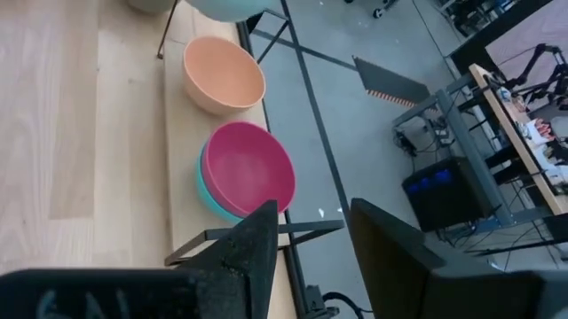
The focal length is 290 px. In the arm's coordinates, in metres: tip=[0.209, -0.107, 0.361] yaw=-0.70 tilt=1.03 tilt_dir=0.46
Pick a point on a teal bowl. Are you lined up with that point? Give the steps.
Teal bowl: at (208, 199)
Going straight down, the gripper lands at: (139, 297)
Offset right in the picture ≈ 0.043 m
Offset up in the picture ≈ 0.116 m
Picture right, in the arm's axes = (cos(yaw), sin(yaw)) = (cos(-0.70), sin(-0.70)) = (0.765, -0.644)
Picture up, in the arm's axes = (-sin(yaw), cos(yaw)) = (0.644, 0.765)
Move = offset right × picture right + offset up × picture up = 0.043 × (0.765, -0.644) + 0.116 × (0.644, 0.765) = (0.108, 0.061) m
Goal = tip + move = (0.209, -0.107) + (0.108, 0.061) = (0.317, -0.046) m
Length of the move = √(0.108² + 0.061²) = 0.124 m
Lined up (within 0.02 m)? 0.124 ≥ 0.02, so no
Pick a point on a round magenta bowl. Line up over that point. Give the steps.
Round magenta bowl: at (247, 169)
Going straight down, the gripper lands at: (139, 297)
Offset right in the picture ≈ 0.101 m
Offset up in the picture ≈ 0.184 m
Picture right, in the arm's axes = (cos(yaw), sin(yaw)) = (cos(-0.70), sin(-0.70)) = (0.765, -0.644)
Picture up, in the arm's axes = (-sin(yaw), cos(yaw)) = (0.644, 0.765)
Move = offset right × picture right + offset up × picture up = 0.101 × (0.765, -0.644) + 0.184 × (0.644, 0.765) = (0.196, 0.076) m
Goal = tip + move = (0.209, -0.107) + (0.196, 0.076) = (0.405, -0.031) m
Length of the move = √(0.196² + 0.076²) = 0.210 m
Lined up before moving (within 0.02 m)? 0.210 ≥ 0.02, so no
